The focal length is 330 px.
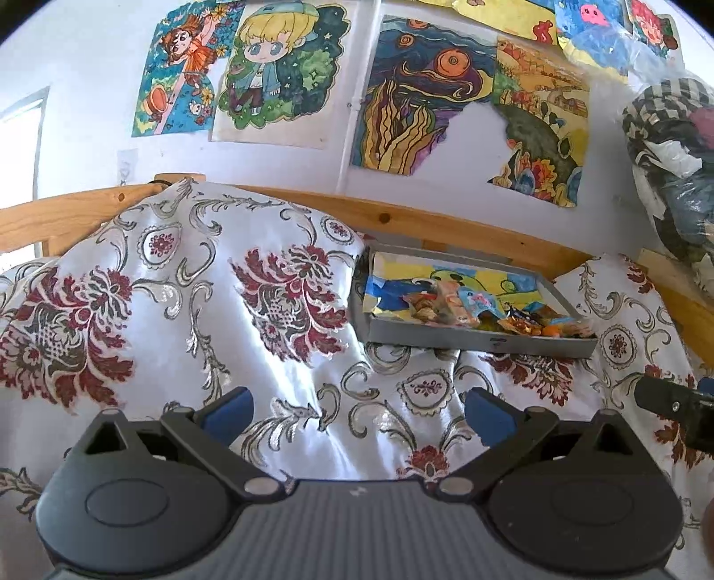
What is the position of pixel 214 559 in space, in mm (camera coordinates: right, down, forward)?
(-23, 42, 35)

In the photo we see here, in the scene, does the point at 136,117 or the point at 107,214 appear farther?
the point at 136,117

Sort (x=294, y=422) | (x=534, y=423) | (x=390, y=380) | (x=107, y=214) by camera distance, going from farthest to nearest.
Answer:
(x=107, y=214)
(x=390, y=380)
(x=294, y=422)
(x=534, y=423)

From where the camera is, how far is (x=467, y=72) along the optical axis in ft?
1.860

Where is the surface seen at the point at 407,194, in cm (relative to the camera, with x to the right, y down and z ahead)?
(10.2, -19.8, 65.7)

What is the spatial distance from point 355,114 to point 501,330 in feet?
1.629

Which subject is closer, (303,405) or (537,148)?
(303,405)

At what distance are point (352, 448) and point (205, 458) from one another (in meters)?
0.254

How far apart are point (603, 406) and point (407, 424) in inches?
11.00

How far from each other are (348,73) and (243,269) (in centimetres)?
47.9

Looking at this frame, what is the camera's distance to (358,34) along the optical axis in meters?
0.549

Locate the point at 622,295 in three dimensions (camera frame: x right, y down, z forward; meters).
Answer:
(0.452, 0.002, 0.430)

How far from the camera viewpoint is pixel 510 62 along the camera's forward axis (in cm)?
54.8

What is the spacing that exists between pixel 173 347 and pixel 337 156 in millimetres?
495

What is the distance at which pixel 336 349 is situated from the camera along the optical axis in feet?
1.271

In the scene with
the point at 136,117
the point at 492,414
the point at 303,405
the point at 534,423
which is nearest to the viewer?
the point at 534,423

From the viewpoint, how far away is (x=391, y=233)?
61.5 cm

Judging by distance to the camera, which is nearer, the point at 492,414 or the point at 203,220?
the point at 492,414

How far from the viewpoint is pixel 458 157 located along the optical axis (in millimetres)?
629

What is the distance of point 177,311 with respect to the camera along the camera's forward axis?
32.0 centimetres

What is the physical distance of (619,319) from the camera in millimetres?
412

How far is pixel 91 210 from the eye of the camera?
0.369 meters

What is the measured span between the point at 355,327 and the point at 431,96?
1.652 feet
